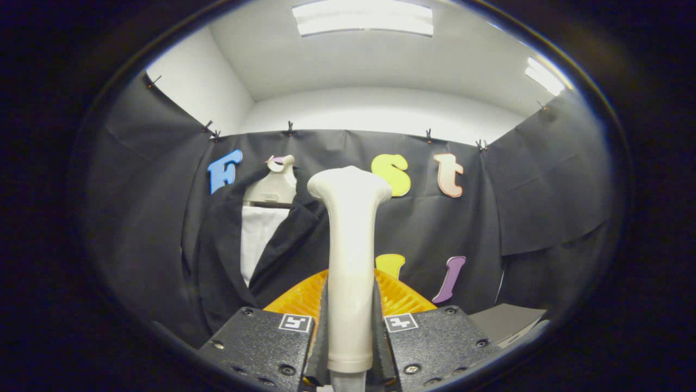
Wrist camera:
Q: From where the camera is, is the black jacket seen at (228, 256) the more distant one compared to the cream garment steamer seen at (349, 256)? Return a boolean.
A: True
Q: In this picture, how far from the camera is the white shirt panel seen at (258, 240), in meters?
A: 0.300 meters
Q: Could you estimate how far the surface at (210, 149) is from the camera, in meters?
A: 0.847 meters
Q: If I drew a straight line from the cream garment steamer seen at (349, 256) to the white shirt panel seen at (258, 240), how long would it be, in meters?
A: 0.263 meters
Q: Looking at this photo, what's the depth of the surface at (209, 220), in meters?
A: 0.288 meters
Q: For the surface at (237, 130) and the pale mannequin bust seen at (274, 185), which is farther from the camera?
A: The surface at (237, 130)
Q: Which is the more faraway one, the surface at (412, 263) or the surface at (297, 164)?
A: The surface at (297, 164)
